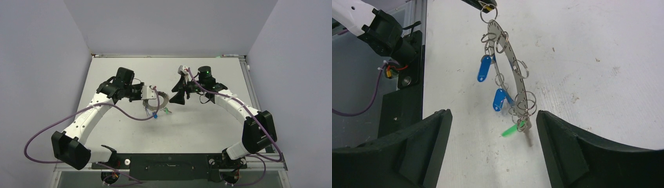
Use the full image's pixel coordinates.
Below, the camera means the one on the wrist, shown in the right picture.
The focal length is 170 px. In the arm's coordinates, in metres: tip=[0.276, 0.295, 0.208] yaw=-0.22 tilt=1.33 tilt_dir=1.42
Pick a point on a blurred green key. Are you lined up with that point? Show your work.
Blurred green key: at (511, 130)
Spot straight below the gripper: (525, 146)
Offset right in the image ≈ -0.026 m
Offset up in the image ≈ 0.032 m
Image right, in the arm's axes = (cos(yaw), sin(yaw)) = (cos(-0.22), sin(-0.22)) = (0.976, -0.218)
Image up, in the arm's axes = (-sin(yaw), cos(yaw)) = (0.218, 0.976)
Move = offset right × image right + offset up × image up = -0.026 × (0.976, -0.218) + 0.032 × (0.218, 0.976) = (-0.018, 0.037) m
Goal = tip + move = (0.276, 0.295) + (-0.018, 0.037) = (0.258, 0.332) m
Length of the move = √((-0.018)² + 0.037²) = 0.041 m
Lined up (within 0.02 m)? 0.041 ≥ 0.02, so no
